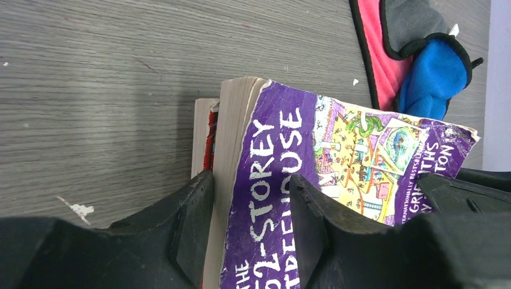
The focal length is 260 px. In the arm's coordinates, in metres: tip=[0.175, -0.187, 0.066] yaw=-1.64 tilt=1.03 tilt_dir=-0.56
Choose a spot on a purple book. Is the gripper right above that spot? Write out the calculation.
Purple book: pixel (361, 150)
Spot straight below the gripper: (251, 177)
Gap right in the image ~ 0.080 m
Gap up in the image ~ 0.015 m
Image right, in the arm's axes = (cos(yaw), sin(yaw)) = (cos(-1.64), sin(-1.64)) = (-0.069, -0.998)
Image up, in the arm's axes = (-sin(yaw), cos(yaw)) = (0.998, -0.069)
Move = gap right * image right + gap up * image up = 0.080 * (-0.069, -0.998) + 0.015 * (0.998, -0.069) = (0.009, -0.081) m
New position = tip + move = (0.175, -0.187) + (0.009, -0.081) = (0.184, -0.268) m
Length of the move = sqrt(0.009**2 + (-0.081)**2) = 0.081 m
Lined up (within 0.02 m)? 0.081 >= 0.02, so no
